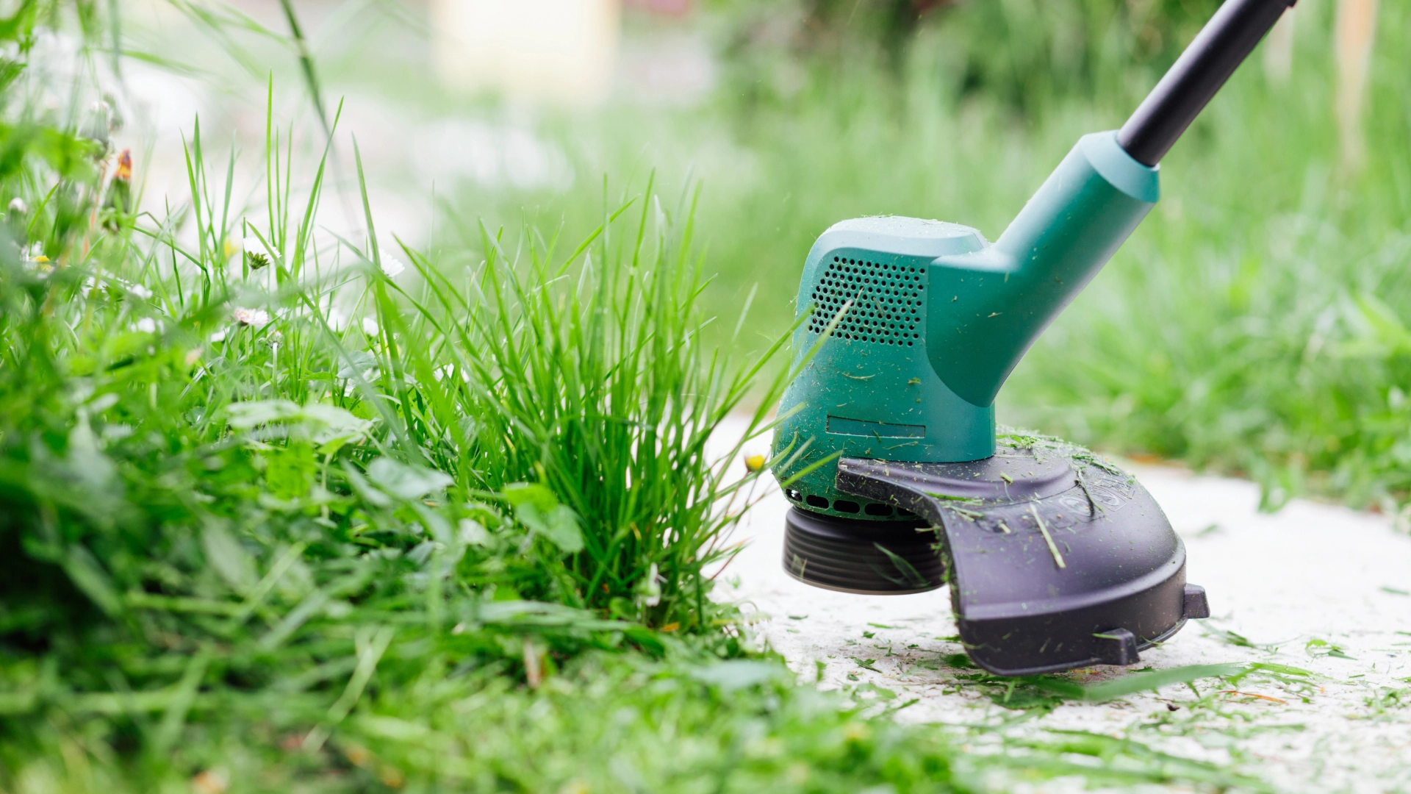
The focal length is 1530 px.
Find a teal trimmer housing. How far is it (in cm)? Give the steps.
Pixel: (941, 321)
Opposite edges: (777, 470), (1130, 157)
Size in pixels = √((1130 - 777)² + (470 - 157)²) = 472 px
Actual size ≈ 23.8 cm
Distance from the camera = focal length × actual size / size in pixels = 1530 × 23.8 / 472 = 77.1 cm
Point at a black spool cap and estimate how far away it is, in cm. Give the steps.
Pixel: (861, 554)
Opposite edges: (785, 544), (943, 565)
Size in pixels = √((943 - 785)² + (565 - 544)²) = 159 px
Actual size ≈ 8.3 cm
Distance from the camera = focal length × actual size / size in pixels = 1530 × 8.3 / 159 = 79.9 cm
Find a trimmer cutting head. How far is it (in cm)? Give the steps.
Pixel: (1013, 553)
Opposite edges: (794, 514), (1204, 591)
Size in pixels = √((1204 - 794)² + (591 - 514)²) = 417 px
Actual size ≈ 20.2 cm
Distance from the camera = focal length × actual size / size in pixels = 1530 × 20.2 / 417 = 74.1 cm
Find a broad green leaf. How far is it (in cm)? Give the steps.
Pixel: (406, 479)
Opposite edges: (367, 472), (450, 485)
Size in pixels = √((450 - 367)² + (485 - 472)²) = 84 px
Actual size ≈ 3.6 cm
Distance from the camera = focal length × actual size / size in pixels = 1530 × 3.6 / 84 = 65.6 cm
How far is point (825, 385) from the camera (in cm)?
78.5
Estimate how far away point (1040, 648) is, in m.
0.708
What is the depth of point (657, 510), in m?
0.707
